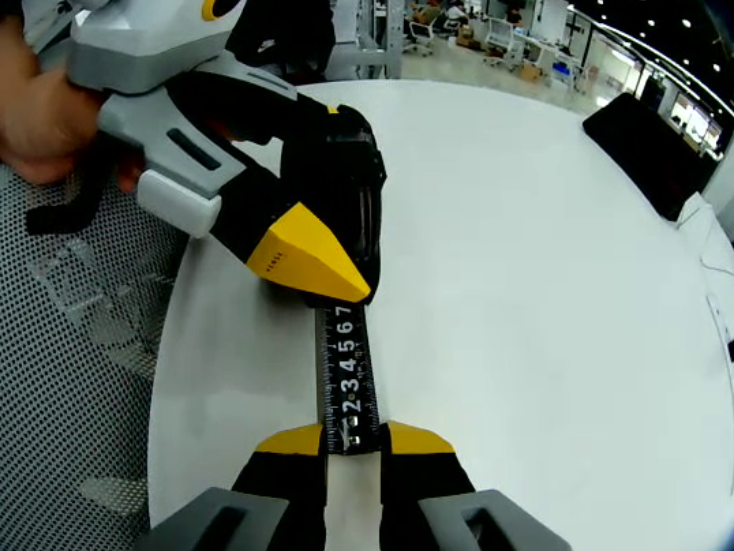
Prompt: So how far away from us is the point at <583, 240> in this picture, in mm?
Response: 202 millimetres

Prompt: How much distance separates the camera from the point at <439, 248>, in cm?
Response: 18.9 centimetres

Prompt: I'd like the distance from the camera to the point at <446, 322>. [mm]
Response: 160 millimetres

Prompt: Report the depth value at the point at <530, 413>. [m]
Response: 0.129 metres

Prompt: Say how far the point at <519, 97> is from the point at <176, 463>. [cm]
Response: 63.4 centimetres

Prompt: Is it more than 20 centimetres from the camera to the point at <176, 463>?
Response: no

